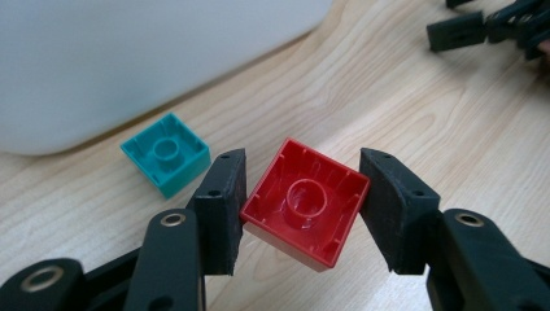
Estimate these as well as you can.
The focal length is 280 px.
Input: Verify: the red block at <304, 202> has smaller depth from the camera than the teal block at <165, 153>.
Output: Yes.
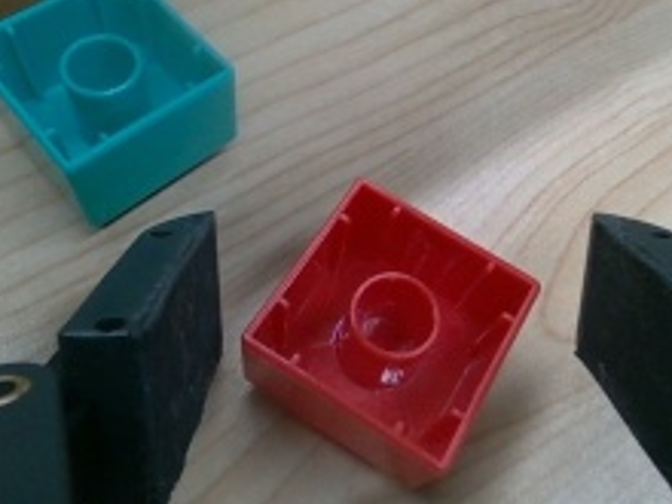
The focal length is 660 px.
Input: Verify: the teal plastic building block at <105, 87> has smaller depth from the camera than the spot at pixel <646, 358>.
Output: No.
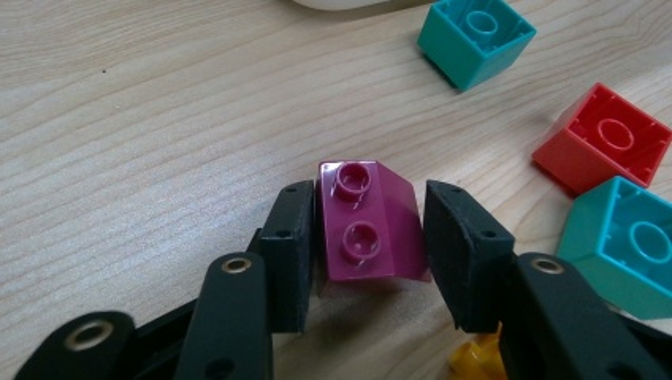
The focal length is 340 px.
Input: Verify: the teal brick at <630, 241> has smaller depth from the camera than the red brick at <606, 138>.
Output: Yes.
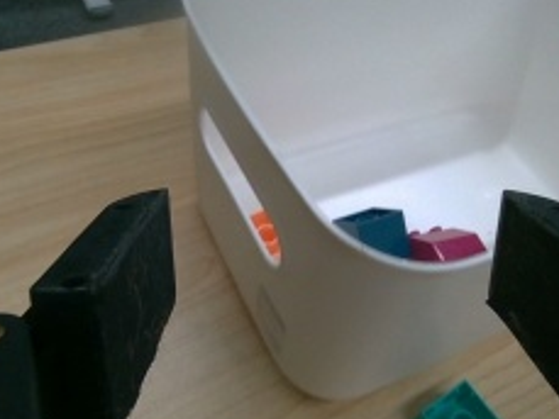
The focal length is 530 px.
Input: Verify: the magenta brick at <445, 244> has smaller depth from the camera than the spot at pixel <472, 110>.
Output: Yes.
